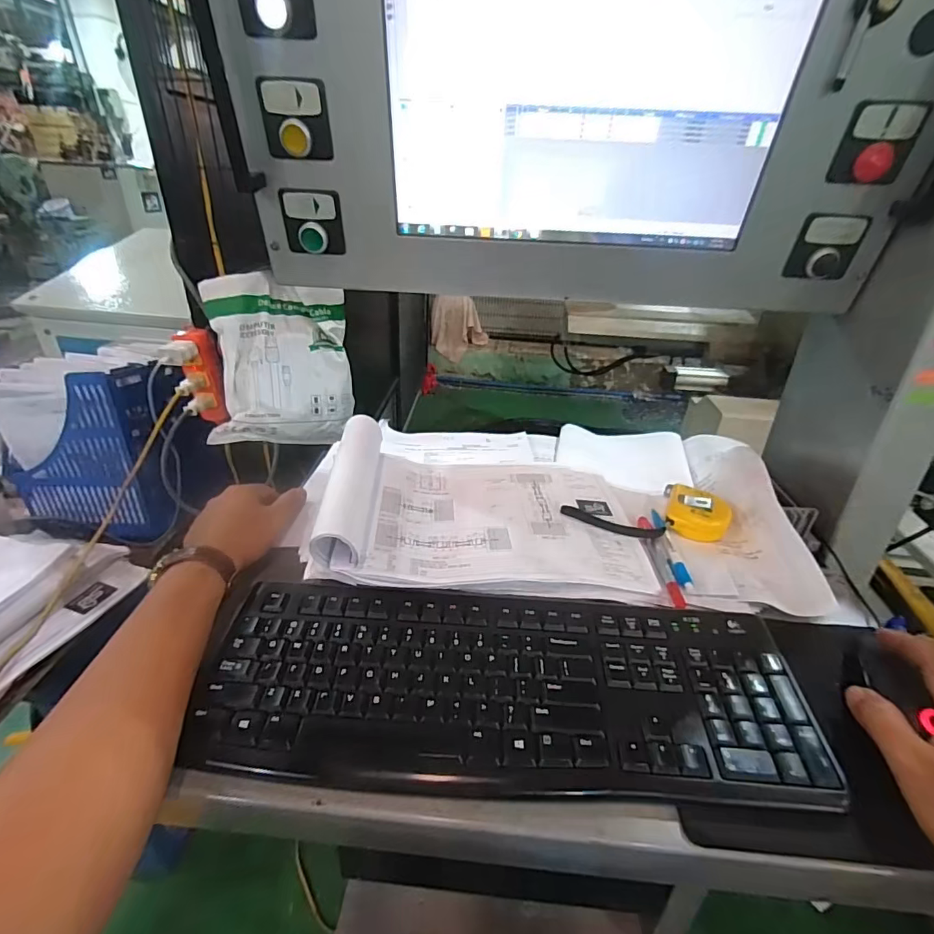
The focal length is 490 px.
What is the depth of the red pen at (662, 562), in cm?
47.9
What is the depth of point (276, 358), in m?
0.719
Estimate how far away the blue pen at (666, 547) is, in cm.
49.2
